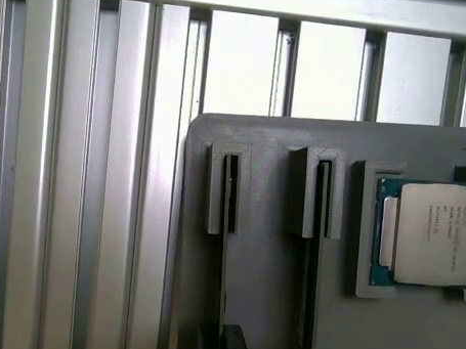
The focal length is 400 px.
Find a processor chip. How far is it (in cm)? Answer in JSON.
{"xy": [433, 233], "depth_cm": 16.4}
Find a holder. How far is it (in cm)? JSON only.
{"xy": [269, 278], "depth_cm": 17.6}
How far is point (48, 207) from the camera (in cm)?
18.2
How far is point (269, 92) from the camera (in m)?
0.180
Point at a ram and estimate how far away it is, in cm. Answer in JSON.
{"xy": [222, 278], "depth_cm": 16.2}
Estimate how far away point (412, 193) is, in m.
0.163
